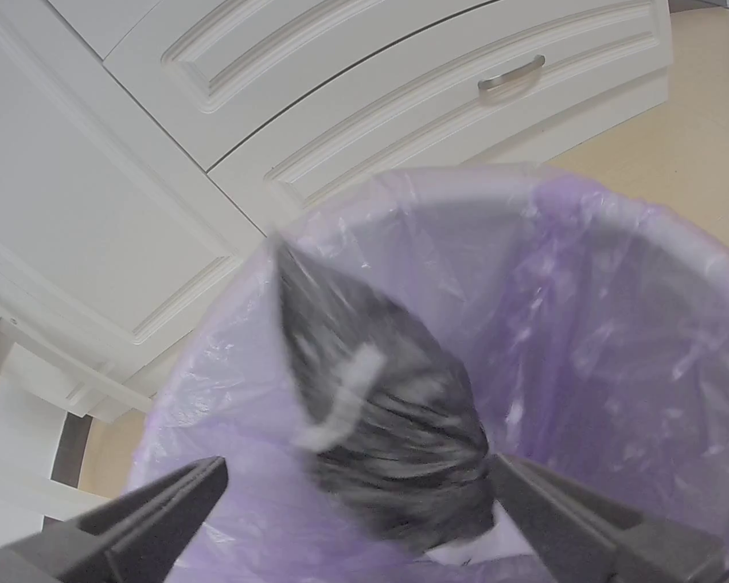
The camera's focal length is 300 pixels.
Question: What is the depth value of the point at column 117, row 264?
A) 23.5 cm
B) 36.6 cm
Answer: B

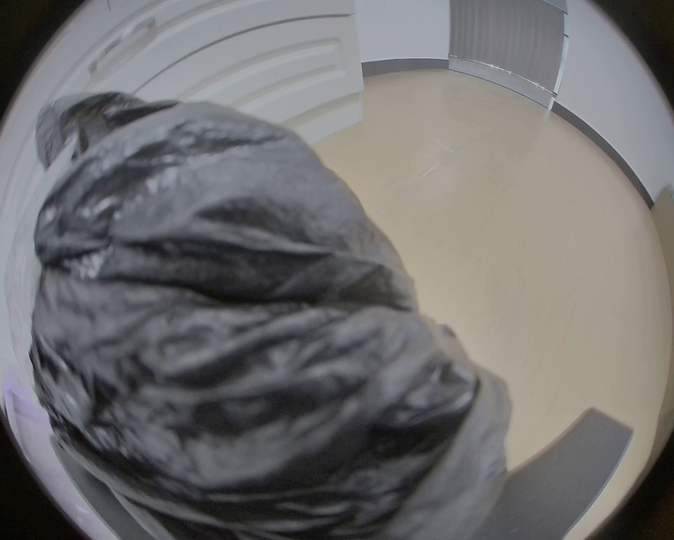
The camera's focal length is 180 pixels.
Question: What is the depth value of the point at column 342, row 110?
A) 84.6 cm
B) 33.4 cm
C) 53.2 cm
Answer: B

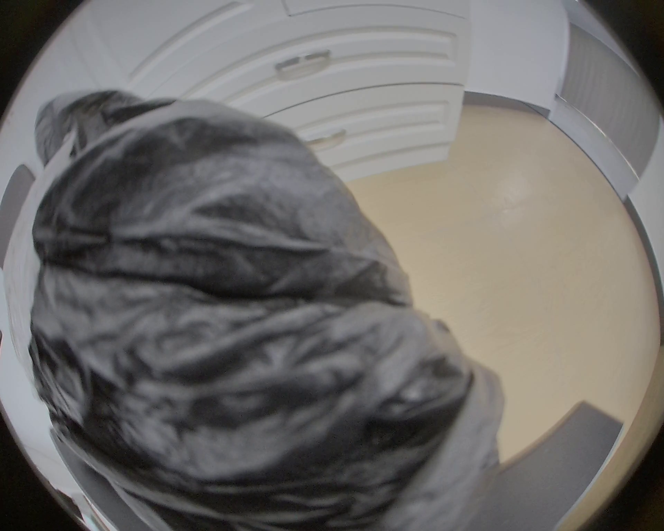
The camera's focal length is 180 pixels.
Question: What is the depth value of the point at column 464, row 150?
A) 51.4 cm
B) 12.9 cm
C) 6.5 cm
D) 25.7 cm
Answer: A

